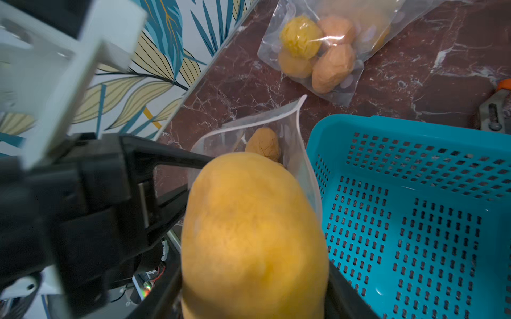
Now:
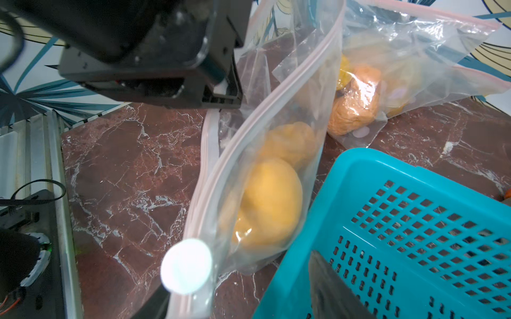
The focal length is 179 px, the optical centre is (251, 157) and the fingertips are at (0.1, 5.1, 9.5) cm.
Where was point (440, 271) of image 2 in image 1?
[427, 181]
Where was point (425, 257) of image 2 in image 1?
[413, 176]
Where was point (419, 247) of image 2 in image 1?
[406, 170]
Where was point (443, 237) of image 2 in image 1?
[418, 160]
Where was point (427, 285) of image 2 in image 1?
[418, 193]
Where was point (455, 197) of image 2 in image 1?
[412, 133]
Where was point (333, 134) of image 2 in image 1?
[322, 94]
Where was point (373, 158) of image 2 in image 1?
[339, 120]
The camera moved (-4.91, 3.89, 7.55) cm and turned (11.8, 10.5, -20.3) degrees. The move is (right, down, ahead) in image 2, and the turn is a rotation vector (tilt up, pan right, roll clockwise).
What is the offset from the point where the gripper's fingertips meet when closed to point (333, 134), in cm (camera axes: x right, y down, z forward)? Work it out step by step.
Same point in image 1: (322, 94)
Lens distortion: small
Without the rotation = (322, 94) rotated by (-11.8, -10.5, 20.3) degrees = (294, 155)
Parallax in x = 294 − 333 = -39 px
Pixels from centre = 294 − 251 = 43 px
Depth = (focal length × move right − pixels from centre × move ahead) ÷ parallax = (179 × (-4.91) − 43 × 7.55) ÷ (-39) = (-878.89 − 324.65) ÷ (-39) = -1203.54 ÷ (-39) = 30.9 cm
Right of the camera ≈ 14.2 cm
Down from the camera ≈ -3.8 cm
From the fingertips = (right, down, depth) − fingertips = (14.2, -3.8, 30.9) − (0.1, 5.1, 9.5) = (14.1, -8.9, 21.4) cm
Between the fingers? no
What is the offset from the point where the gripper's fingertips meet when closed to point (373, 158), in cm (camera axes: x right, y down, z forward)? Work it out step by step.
Same point in image 1: (339, 120)
Lens distortion: small
Without the rotation = (339, 120) rotated by (-11.8, -10.5, 20.3) degrees = (302, 183)
Parallax in x = 302 − 373 = -71 px
Pixels from centre = 302 − 251 = 51 px
Depth = (focal length × move right − pixels from centre × move ahead) ÷ parallax = (179 × (-4.91) − 51 × 7.55) ÷ (-71) = (-878.89 − 385.05) ÷ (-71) = -1263.94 ÷ (-71) = 17.8 cm
Right of the camera = (x − centre x) × depth ÷ focal length = (373 − 251) × 17.8 ÷ 179 = 12.1 cm
Down from the camera = (y − centre y) × depth ÷ focal length = (158 − 157) × 17.8 ÷ 179 = 0.1 cm
From the fingertips = (right, down, depth) − fingertips = (12.1, 0.1, 17.8) − (0.1, 5.1, 9.5) = (12.0, -5.0, 8.3) cm
Between the fingers? no
